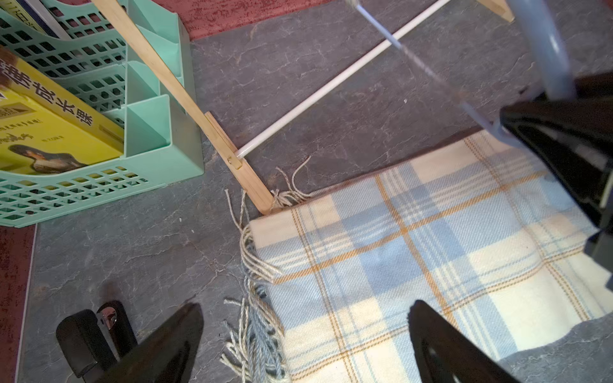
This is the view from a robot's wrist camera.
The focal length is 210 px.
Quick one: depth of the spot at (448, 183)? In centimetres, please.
approximately 31.8 centimetres
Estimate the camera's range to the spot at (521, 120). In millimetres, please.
approximately 132 millimetres
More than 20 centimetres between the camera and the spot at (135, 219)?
yes
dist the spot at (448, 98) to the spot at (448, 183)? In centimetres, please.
approximately 16.2 centimetres
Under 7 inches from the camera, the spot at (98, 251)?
no
